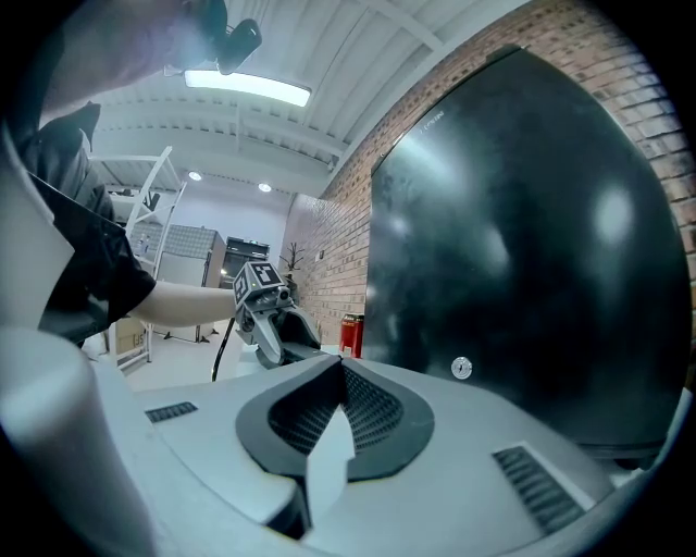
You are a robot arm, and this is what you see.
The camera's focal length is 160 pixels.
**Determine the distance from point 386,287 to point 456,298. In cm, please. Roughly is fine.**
Roughly 12 cm.

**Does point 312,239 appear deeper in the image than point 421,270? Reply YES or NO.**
YES.

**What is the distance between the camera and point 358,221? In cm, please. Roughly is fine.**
Roughly 118 cm.

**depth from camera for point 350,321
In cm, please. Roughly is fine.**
Roughly 35 cm.

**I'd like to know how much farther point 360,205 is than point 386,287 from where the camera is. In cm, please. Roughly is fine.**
Roughly 94 cm.

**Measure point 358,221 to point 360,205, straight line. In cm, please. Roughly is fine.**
Roughly 14 cm.

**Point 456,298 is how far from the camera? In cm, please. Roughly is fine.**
Roughly 15 cm.

